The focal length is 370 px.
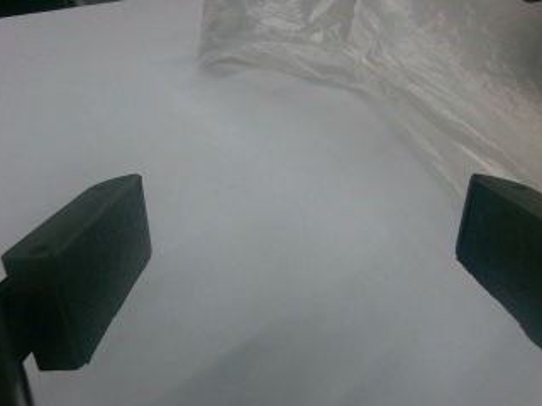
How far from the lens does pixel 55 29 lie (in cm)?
30.7

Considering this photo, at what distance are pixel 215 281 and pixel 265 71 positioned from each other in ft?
0.593

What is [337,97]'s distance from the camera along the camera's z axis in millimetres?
249

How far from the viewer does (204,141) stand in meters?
0.206

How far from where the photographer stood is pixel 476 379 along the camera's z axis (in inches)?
4.70

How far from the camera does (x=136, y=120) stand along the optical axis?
217 millimetres

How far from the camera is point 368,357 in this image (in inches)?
4.86

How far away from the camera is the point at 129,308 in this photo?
0.132 m

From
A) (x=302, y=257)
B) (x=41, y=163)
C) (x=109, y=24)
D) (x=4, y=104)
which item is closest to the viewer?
(x=302, y=257)

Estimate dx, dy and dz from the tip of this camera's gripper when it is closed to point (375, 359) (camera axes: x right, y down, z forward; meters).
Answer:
(0.023, 0.051, 0.012)

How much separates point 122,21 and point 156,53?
7.6 cm

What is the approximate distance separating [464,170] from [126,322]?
18.3 cm

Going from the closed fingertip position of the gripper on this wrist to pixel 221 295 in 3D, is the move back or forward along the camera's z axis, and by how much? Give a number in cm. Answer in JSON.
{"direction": "forward", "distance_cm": 2.7}

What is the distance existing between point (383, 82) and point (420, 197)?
122 millimetres

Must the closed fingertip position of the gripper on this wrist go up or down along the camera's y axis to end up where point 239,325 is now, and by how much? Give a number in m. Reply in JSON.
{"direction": "down", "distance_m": 0.041}

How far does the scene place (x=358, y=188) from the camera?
7.27 inches

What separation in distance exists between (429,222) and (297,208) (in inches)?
2.46

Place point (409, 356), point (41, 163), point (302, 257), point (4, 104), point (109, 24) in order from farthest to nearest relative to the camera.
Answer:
point (109, 24), point (4, 104), point (41, 163), point (302, 257), point (409, 356)

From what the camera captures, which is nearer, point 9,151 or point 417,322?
point 417,322

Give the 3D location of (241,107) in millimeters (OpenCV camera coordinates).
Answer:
(-19, -61, 233)

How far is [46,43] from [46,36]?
1.3 centimetres

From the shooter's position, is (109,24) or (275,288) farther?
(109,24)

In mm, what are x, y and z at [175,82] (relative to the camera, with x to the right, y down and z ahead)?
(-65, -83, 252)

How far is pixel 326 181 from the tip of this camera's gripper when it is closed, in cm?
7.8

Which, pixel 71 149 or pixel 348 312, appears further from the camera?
pixel 71 149

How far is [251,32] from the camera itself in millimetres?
321

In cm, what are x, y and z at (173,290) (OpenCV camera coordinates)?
(-3.6, 3.3, 13.8)
